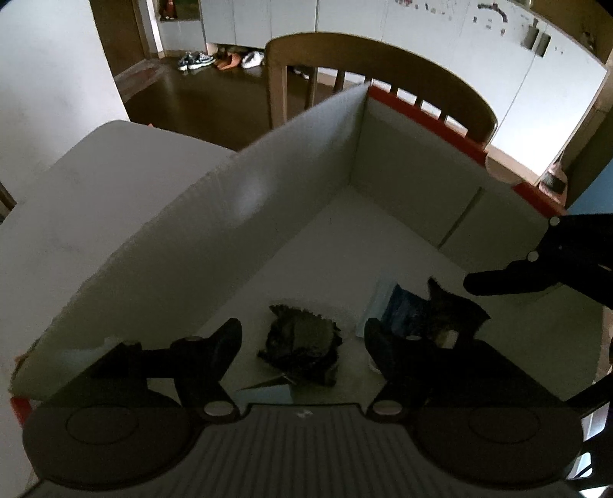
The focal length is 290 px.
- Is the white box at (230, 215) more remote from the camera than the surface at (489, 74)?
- Nope
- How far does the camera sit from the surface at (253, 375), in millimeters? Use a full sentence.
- Seen from the camera, the surface at (253, 375) lies at a depth of 183 mm.
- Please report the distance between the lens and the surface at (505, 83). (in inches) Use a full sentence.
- In camera coordinates, the surface at (505, 83) has a depth of 41.0 in.
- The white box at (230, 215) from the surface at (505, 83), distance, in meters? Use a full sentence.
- Going straight from the white box at (230, 215) to the surface at (505, 83) covers 1.695 m.
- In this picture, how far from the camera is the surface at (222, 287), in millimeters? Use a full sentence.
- In this image, the depth of the surface at (222, 287) is roughly 189 mm.
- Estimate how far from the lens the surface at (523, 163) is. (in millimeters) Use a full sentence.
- Looking through the camera, the surface at (523, 163) is about 1346 mm away.
